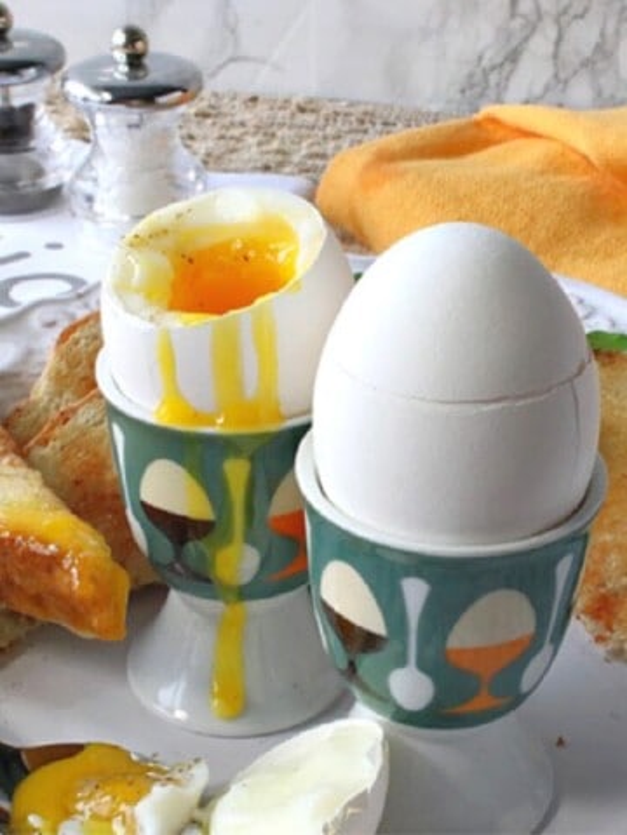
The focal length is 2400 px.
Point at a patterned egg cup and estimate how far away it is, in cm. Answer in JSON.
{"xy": [220, 573], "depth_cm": 43.3}
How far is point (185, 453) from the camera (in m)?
0.418
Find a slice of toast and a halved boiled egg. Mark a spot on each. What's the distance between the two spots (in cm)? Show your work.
Slice of toast: at (79, 440), depth: about 47.5 cm
Halved boiled egg: at (223, 308), depth: about 43.1 cm
Gap in the image plane: about 3.9 cm
Depth gap = 47.5 - 43.1 = 4.4 cm
Total distance = sqrt(gap in the image plane^2 + depth gap^2) = sqrt(3.9^2 + 4.4^2) = 5.9 cm
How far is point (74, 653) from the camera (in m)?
0.452
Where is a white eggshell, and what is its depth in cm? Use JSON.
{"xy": [457, 395], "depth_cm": 37.6}
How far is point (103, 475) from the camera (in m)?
0.471
